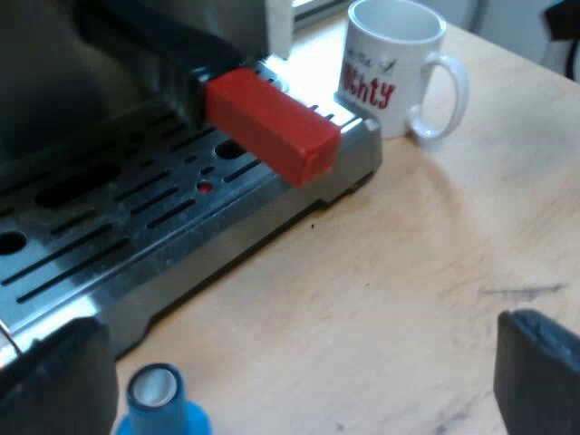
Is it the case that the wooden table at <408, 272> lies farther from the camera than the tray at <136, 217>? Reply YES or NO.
YES.

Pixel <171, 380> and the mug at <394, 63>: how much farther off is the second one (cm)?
20.0 cm.

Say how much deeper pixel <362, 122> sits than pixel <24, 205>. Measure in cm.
9.5 cm.

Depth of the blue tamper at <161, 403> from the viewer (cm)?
23.7 cm.

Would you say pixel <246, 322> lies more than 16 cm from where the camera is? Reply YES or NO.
YES.

